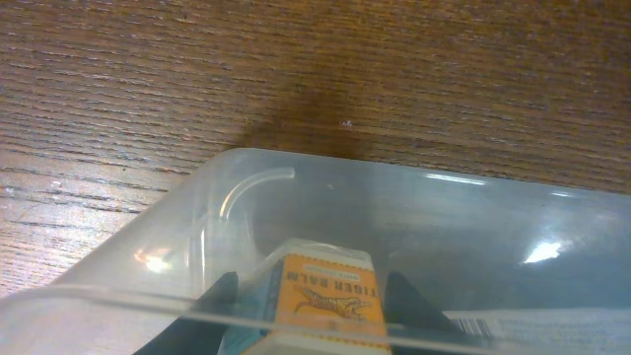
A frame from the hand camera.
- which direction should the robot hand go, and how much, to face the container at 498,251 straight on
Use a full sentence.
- Lining up the fingers on the container at 498,251 means moving them 2.5 inches right and 0.1 inches up.
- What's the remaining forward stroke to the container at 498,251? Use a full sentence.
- Projected onto the approach axis, the distance from the fingertips to the container at 498,251 comes to 0.6 inches.
